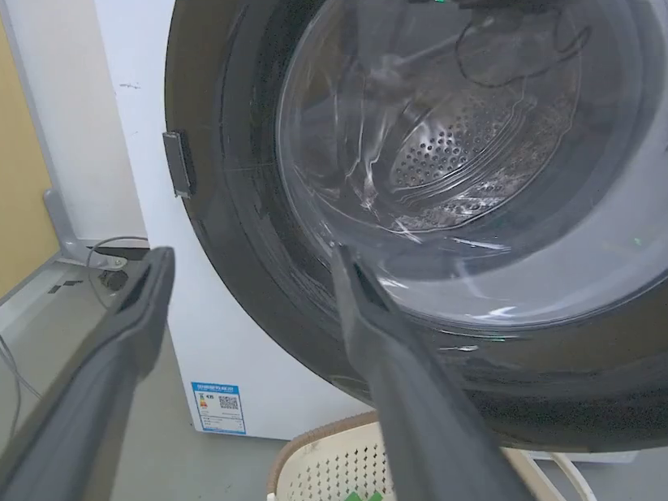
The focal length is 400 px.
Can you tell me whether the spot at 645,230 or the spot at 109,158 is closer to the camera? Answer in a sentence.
The spot at 645,230 is in front.
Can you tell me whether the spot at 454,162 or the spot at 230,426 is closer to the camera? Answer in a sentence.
The spot at 454,162 is in front.
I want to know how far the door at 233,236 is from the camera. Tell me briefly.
Roughly 39.0 centimetres from the viewpoint.
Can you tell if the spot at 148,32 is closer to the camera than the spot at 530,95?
Yes.
